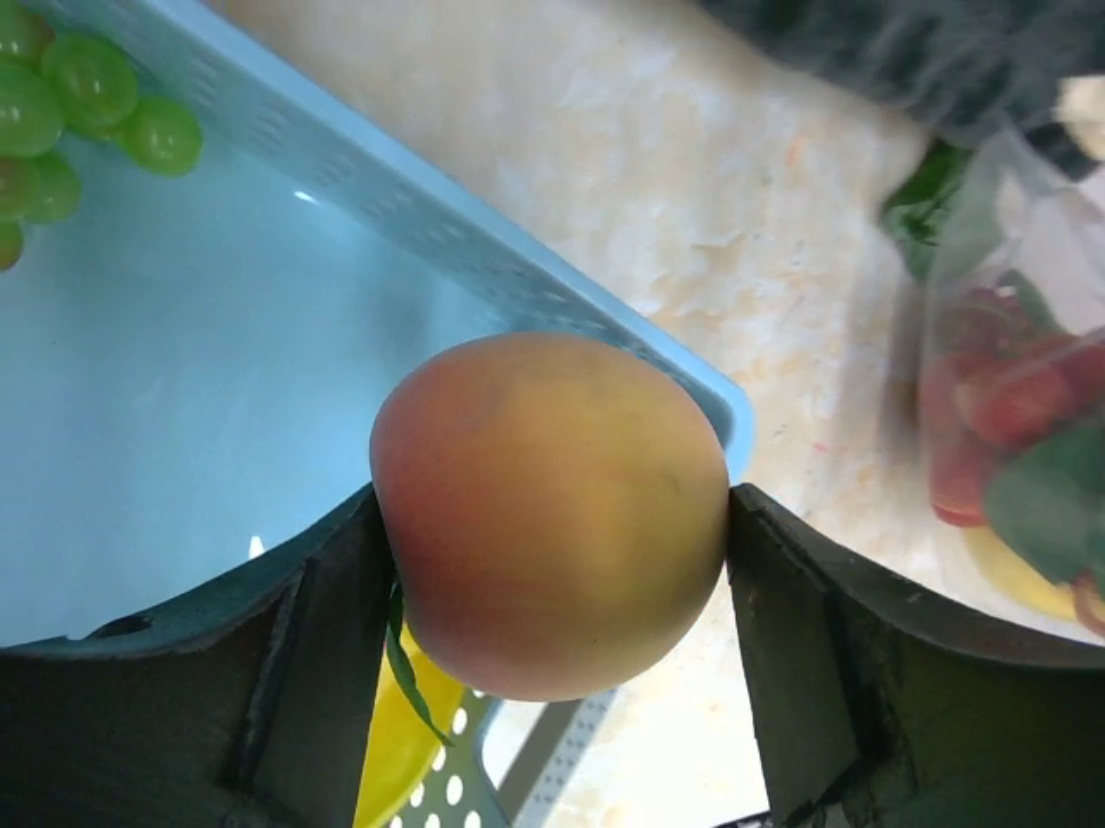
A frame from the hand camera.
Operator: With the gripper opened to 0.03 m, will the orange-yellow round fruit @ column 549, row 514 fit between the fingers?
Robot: No.
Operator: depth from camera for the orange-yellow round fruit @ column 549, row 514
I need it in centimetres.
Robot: 11.0 cm.
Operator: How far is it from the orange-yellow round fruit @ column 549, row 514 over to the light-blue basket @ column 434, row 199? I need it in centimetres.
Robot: 7.2 cm.
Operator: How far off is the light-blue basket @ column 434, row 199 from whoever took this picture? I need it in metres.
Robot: 0.140 m.
